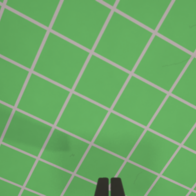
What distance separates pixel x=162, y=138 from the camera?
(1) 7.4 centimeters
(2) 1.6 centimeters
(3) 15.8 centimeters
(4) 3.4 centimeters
(3) 15.8 centimeters
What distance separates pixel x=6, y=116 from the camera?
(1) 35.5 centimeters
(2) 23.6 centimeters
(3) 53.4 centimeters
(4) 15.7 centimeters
(4) 15.7 centimeters
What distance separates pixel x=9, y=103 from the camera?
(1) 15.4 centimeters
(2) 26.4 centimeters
(1) 15.4 centimeters
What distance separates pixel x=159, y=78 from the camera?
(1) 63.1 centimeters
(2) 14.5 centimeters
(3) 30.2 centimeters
(2) 14.5 centimeters
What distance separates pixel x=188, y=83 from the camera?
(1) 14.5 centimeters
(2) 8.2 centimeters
(1) 14.5 centimeters
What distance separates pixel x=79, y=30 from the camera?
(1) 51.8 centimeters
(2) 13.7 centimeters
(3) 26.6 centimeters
(2) 13.7 centimeters
